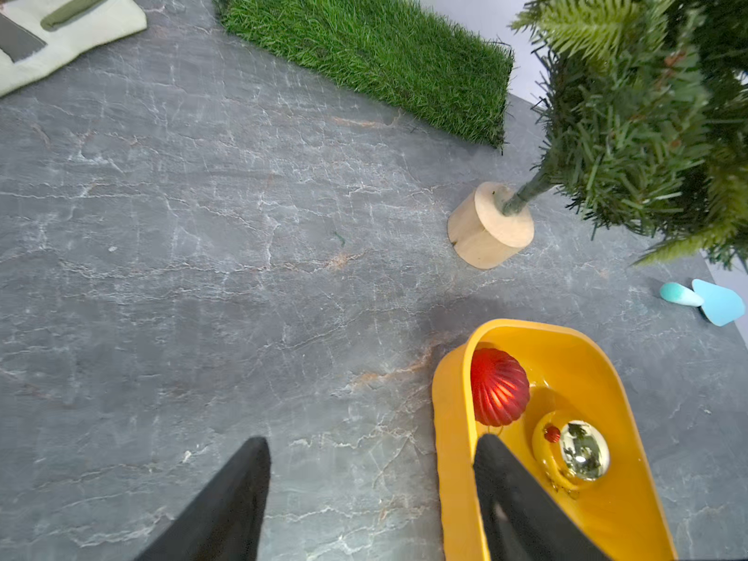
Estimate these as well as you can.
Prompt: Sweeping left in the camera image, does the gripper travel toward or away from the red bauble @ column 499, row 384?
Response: away from

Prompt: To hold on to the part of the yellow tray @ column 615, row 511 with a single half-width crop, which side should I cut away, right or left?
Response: left

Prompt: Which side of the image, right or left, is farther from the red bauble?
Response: left

